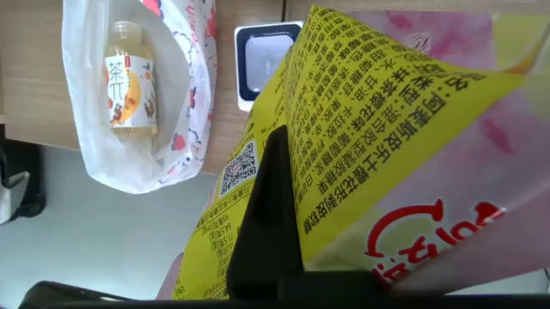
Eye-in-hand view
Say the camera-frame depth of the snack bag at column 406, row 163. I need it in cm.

The snack bag at column 406, row 163 sits about 5.7cm away.

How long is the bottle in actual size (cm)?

Looks like 17.8cm.

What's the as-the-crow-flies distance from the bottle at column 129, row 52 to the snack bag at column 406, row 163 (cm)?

Roughly 47.4cm in a straight line.

